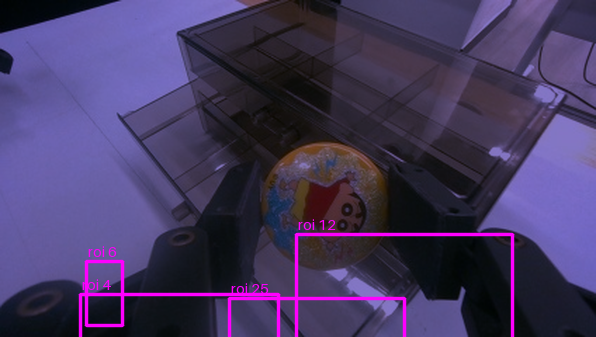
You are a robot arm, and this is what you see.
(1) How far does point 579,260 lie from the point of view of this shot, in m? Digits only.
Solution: 0.220
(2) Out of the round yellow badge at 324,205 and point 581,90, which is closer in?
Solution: round yellow badge at 324,205
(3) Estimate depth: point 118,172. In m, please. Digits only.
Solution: 0.274
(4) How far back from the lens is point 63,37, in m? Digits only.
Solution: 0.427
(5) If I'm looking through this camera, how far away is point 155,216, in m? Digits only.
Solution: 0.243
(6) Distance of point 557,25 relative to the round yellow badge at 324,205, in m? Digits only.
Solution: 1.684
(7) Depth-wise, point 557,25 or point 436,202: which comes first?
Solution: point 436,202
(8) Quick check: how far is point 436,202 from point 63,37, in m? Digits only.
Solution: 0.543
